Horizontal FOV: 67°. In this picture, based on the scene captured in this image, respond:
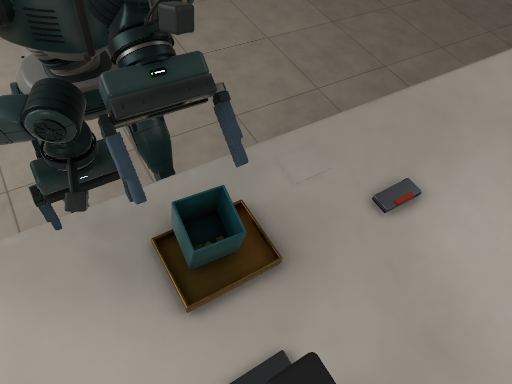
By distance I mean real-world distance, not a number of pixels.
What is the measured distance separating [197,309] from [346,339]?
0.782ft

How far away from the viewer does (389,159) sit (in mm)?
845

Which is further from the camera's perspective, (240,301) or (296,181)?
(296,181)

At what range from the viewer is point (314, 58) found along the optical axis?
262.7 cm

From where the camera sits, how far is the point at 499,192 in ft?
2.71

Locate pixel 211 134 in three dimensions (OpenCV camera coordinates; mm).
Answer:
(-243, -314, 2094)

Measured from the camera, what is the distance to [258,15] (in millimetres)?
2870

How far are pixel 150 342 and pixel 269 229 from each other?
274 millimetres

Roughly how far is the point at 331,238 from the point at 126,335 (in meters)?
0.38

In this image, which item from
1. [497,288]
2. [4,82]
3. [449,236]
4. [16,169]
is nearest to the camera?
[497,288]

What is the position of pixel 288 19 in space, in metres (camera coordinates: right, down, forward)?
(0.245, -1.299, 2.886)

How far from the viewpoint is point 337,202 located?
75.8 cm

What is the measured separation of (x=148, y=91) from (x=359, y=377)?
49.5cm

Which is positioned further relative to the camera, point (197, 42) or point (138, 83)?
point (197, 42)

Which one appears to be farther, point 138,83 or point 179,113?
point 179,113

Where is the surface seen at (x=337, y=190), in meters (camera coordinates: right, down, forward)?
(0.165, -0.003, 0.776)

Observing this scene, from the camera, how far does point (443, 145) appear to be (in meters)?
0.89

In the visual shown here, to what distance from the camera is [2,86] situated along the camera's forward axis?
2.13 m

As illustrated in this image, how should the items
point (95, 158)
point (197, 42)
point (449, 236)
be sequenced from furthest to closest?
point (197, 42), point (449, 236), point (95, 158)

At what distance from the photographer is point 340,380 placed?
1.852ft

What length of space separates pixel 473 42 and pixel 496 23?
469mm

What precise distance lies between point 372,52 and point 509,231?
2.29m

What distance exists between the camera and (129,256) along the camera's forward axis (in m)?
0.64
